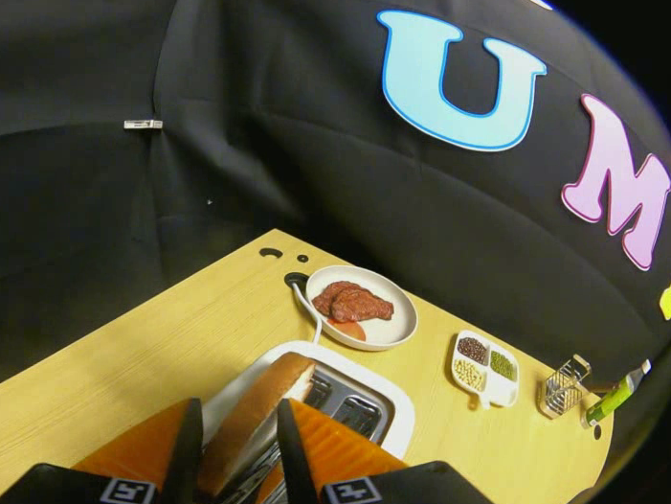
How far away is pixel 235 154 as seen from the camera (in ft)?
2.229

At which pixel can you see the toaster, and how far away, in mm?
(353, 404), 172 mm

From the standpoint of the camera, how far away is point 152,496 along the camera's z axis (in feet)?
0.147

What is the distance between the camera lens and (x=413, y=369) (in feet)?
1.403

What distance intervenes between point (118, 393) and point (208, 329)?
156mm

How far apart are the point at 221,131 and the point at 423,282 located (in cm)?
59.2

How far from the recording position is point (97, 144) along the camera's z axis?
460mm

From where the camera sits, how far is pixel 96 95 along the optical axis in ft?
1.324

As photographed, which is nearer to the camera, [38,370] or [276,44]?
[38,370]

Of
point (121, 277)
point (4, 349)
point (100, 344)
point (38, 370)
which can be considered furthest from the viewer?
point (121, 277)

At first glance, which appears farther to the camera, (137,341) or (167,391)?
(137,341)

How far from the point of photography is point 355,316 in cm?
46.2

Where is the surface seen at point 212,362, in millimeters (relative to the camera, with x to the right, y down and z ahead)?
(-138, 148, 323)

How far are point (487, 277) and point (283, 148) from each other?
521 millimetres

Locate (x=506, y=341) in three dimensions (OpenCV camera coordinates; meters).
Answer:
(0.413, 0.214, 0.623)

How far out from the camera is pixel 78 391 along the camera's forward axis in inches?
8.35

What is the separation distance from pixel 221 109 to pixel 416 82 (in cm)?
43.5

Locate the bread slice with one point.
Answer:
(253, 419)

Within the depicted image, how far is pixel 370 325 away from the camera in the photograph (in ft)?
1.571
